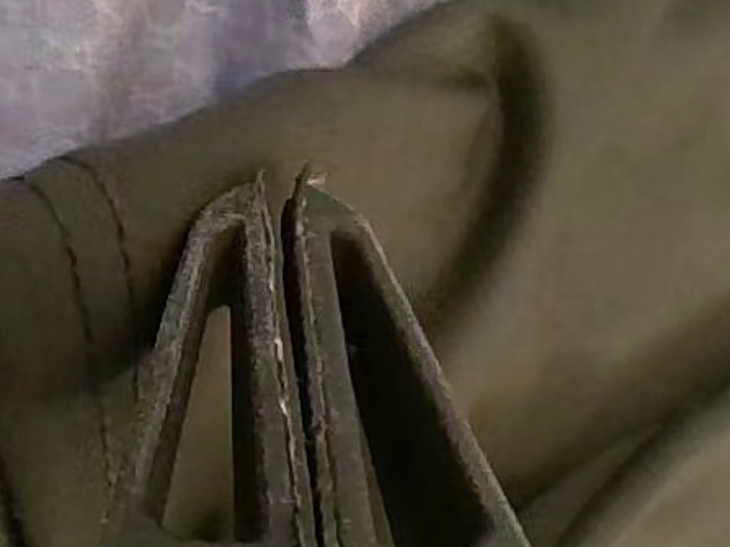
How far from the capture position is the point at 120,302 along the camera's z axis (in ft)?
0.401

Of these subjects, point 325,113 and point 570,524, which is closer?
point 325,113

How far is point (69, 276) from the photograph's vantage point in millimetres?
117

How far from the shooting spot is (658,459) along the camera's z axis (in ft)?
0.775

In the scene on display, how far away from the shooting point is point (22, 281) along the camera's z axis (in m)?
0.114

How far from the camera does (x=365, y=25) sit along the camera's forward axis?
0.502ft

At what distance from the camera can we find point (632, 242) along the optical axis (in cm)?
22.1

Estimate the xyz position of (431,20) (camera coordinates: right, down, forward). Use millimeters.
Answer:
(9, -38, 161)

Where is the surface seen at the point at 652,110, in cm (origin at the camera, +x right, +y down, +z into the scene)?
(5.2, -3.0, 20.9)

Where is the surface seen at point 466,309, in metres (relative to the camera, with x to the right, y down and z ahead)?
(0.015, 0.006, 0.174)

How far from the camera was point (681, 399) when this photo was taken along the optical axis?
0.824 ft

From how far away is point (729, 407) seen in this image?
254mm

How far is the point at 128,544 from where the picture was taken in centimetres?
8.0

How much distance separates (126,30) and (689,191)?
0.138 metres

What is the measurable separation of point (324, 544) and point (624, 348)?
158mm

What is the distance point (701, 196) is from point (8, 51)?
0.525 feet

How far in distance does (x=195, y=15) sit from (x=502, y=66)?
0.052m

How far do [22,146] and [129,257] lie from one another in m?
0.019

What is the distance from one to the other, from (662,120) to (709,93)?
0.016 metres
